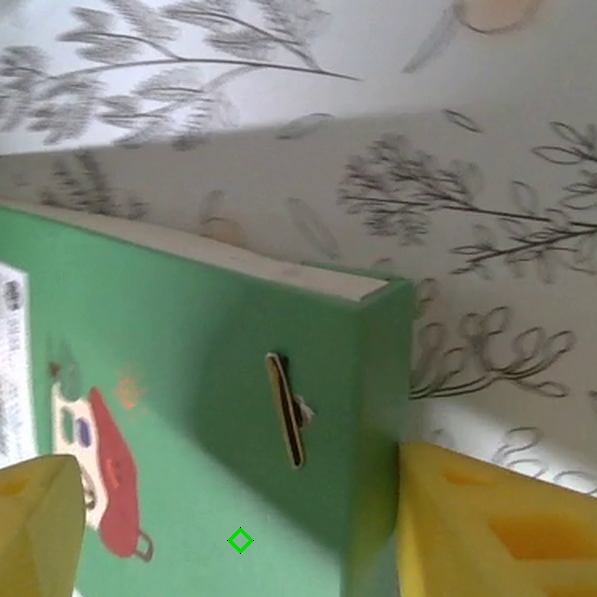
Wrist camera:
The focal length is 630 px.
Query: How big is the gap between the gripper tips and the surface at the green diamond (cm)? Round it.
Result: 1
